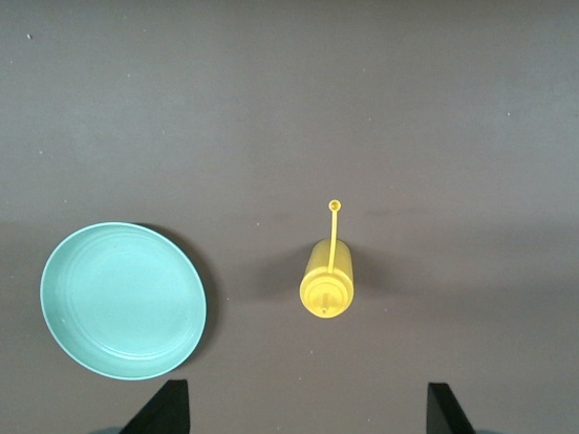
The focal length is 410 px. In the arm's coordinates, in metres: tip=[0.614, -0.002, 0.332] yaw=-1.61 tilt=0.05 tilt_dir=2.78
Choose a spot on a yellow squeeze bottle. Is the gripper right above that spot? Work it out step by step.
Yellow squeeze bottle: pixel (327, 284)
Where the gripper would land: (326, 279)
Offset right in the image ≈ 0.001 m
Offset up in the image ≈ -0.005 m
Image right, in the arm's axes = (cos(yaw), sin(yaw)) = (cos(-1.61), sin(-1.61)) = (-0.039, -0.999)
Image up, in the arm's axes = (-sin(yaw), cos(yaw)) = (0.999, -0.039)
Move = offset right × image right + offset up × image up = 0.001 × (-0.039, -0.999) + (-0.005) × (0.999, -0.039) = (-0.005, -0.001) m
New position = tip + move = (0.614, -0.002) + (-0.005, -0.001) = (0.609, -0.003) m
Length of the move = √((-0.005)² + (-0.001)²) = 0.005 m
Lined up (within 0.02 m)? 0.005 < 0.02, so yes
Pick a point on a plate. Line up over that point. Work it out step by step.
Plate: pixel (122, 295)
Where the gripper would land: (326, 279)
Offset right in the image ≈ -0.260 m
Offset up in the image ≈ -0.054 m
Image right, in the arm's axes = (cos(yaw), sin(yaw)) = (cos(-1.61), sin(-1.61)) = (-0.039, -0.999)
Image up, in the arm's axes = (-sin(yaw), cos(yaw)) = (0.999, -0.039)
Move = offset right × image right + offset up × image up = -0.260 × (-0.039, -0.999) + (-0.054) × (0.999, -0.039) = (-0.044, 0.262) m
New position = tip + move = (0.614, -0.002) + (-0.044, 0.262) = (0.570, 0.260) m
Length of the move = √((-0.044)² + 0.262²) = 0.266 m
Lined up before moving (within 0.02 m)? 0.266 ≥ 0.02, so no
